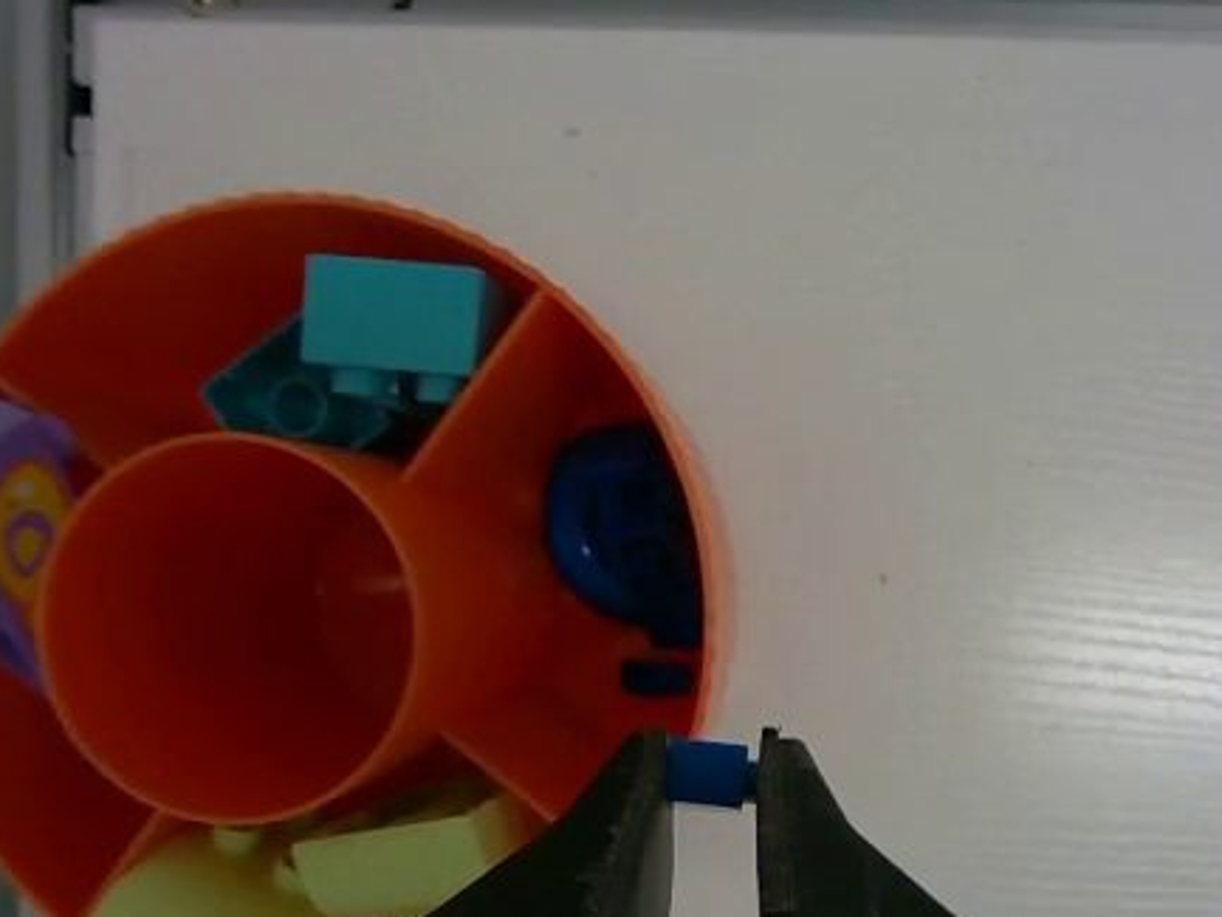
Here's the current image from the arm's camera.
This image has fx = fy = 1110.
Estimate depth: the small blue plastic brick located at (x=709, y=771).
roughly 5.5 inches
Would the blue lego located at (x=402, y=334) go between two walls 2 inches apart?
yes
